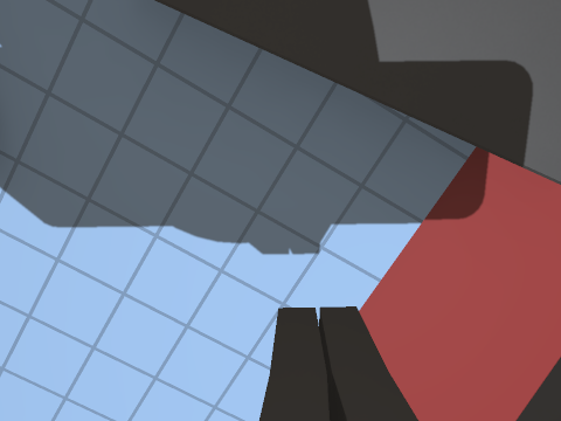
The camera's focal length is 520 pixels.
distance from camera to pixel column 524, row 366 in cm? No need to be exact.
approximately 19 centimetres
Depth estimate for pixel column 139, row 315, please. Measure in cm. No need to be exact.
approximately 18 centimetres
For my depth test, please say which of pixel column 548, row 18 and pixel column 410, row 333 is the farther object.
pixel column 410, row 333
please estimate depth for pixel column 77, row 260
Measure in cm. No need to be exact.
approximately 18 centimetres
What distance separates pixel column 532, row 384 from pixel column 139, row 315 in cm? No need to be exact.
approximately 15 centimetres
